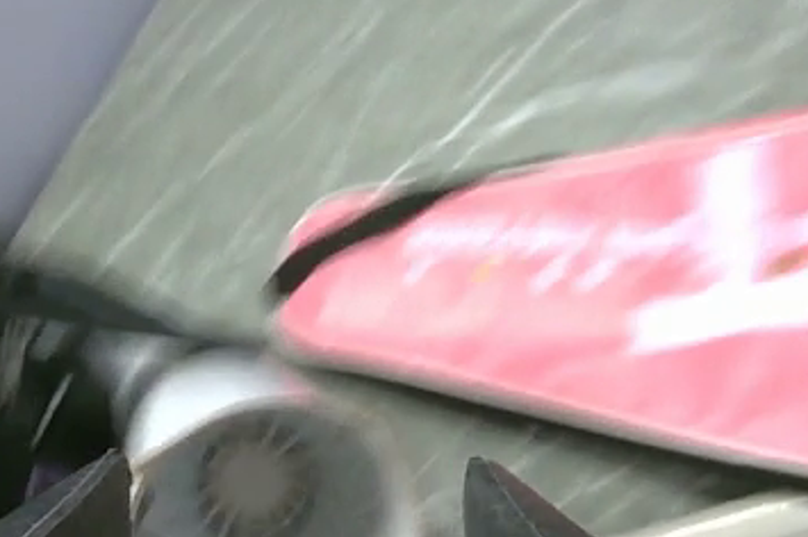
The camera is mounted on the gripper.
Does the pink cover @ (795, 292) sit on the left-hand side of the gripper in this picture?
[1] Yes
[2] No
[2]

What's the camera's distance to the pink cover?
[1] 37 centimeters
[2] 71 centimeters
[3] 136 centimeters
[1]

